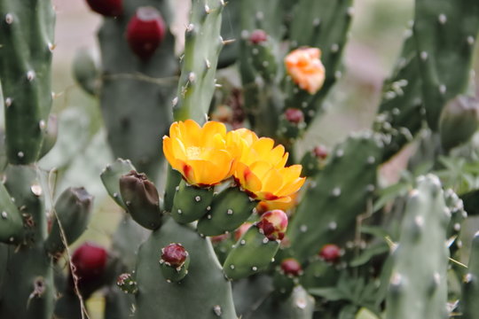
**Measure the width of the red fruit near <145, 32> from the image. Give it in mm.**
38 mm

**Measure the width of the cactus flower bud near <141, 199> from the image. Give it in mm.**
25 mm

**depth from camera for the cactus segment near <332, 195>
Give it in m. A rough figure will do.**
1.11 m

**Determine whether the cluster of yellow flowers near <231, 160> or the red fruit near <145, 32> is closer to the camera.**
the cluster of yellow flowers

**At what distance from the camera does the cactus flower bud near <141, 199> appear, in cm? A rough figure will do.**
83 cm

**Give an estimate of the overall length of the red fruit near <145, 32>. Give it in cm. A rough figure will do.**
5 cm

